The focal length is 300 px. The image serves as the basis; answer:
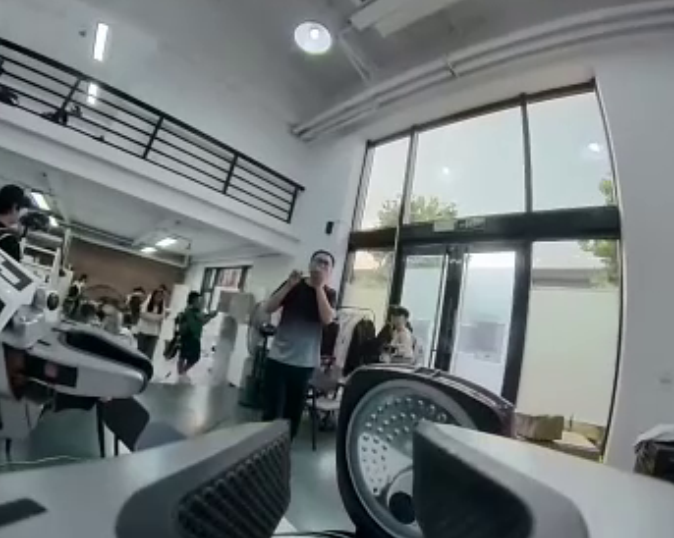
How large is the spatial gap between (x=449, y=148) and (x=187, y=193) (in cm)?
378.4

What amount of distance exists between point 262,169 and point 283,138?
863mm

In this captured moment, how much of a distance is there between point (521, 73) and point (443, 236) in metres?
2.370

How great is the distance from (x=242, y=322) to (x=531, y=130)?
531.2 centimetres

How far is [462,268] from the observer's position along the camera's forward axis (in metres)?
3.344

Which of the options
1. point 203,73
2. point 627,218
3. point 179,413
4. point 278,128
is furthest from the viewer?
point 278,128

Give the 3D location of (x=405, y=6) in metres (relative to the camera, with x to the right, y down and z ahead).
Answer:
(0.846, -3.424, 3.102)

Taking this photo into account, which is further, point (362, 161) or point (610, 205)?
point (362, 161)

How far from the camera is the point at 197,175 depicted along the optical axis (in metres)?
4.325

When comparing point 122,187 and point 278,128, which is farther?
point 278,128

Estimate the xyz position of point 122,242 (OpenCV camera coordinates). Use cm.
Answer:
(-542.4, -69.9, 669.3)

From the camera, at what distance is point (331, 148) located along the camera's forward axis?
17.737 feet

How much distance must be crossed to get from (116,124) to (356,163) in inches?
148.02

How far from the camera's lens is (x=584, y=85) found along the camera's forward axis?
2677 mm

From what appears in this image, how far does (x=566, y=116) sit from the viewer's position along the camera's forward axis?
2807 mm

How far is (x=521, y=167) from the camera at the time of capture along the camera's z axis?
10.189ft

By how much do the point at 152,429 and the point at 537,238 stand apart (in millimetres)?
3723

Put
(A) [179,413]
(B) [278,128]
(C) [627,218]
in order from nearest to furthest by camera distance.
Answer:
1. (C) [627,218]
2. (A) [179,413]
3. (B) [278,128]

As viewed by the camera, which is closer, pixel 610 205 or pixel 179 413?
pixel 610 205

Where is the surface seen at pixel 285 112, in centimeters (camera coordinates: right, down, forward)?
(-100.2, -301.3, 537.8)

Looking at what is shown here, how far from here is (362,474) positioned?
15.73 inches

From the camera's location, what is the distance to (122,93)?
3.342 meters

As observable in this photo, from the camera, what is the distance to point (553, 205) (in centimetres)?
274.9
